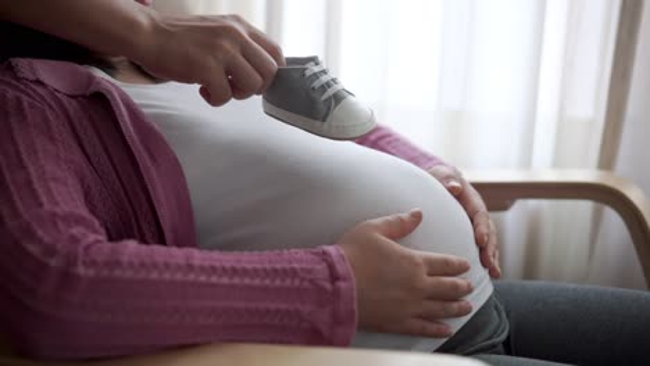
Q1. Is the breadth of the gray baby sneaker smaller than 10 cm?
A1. yes

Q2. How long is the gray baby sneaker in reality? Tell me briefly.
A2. I make the gray baby sneaker about 10.5 cm.

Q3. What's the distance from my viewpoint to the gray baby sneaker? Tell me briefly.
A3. It's roughly 110.8 cm from the lens.

